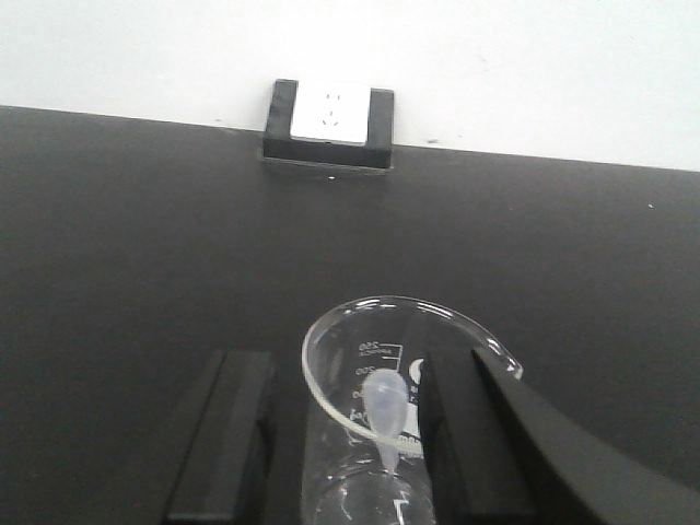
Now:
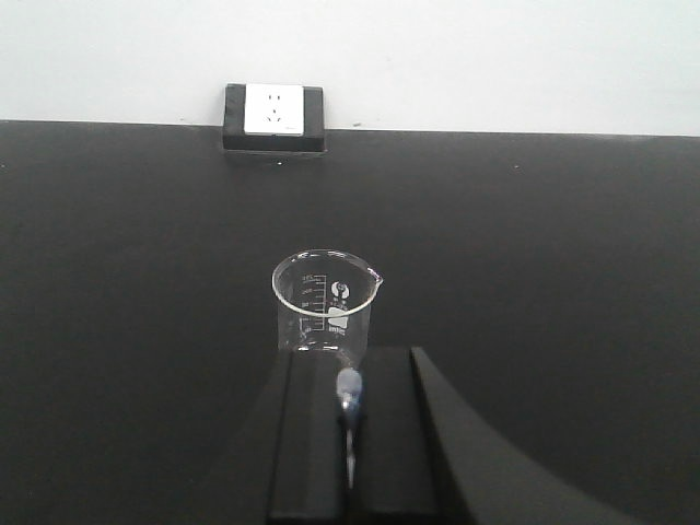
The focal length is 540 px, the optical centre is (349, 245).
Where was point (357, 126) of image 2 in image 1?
[432, 143]
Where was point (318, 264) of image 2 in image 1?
[393, 323]
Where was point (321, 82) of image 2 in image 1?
[392, 85]
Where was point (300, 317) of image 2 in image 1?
[354, 439]
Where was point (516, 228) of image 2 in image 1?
[673, 289]
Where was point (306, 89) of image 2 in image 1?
[374, 90]
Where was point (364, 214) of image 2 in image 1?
[445, 251]
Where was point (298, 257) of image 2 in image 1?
[356, 307]
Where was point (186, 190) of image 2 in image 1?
[205, 201]
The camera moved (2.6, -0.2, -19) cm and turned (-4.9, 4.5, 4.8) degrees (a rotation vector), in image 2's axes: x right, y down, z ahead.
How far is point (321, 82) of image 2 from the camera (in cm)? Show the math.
In image 1: (392, 85)
Lens distortion: small
Without the rotation = (392, 85) rotated by (4.9, -4.5, -4.8) degrees = (334, 32)
Shift in y = 32 − 82 = -50 px
Pixels from centre = 32 − 245 = -213 px
Depth = (focal length × move down − pixels from centre × move ahead) / shift = (540 × (-0.2) − (-213) × (-19)) / (-50) = (-108 − 4047) / (-50) = -4155 / (-50) = 83.1 cm
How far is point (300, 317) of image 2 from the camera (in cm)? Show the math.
In image 1: (354, 439)
Lens distortion: small
Without the rotation = (354, 439) rotated by (4.9, -4.5, -4.8) degrees = (326, 389)
Shift in y = 389 − 317 = 72 px
Pixels from centre = 389 − 245 = 144 px
Depth = (focal length × move down − pixels from centre × move ahead) / shift = (540 × (-0.2) − 144 × (-19)) / 72 = (-108 − (-2736)) / 72 = 2628 / 72 = 36.5 cm
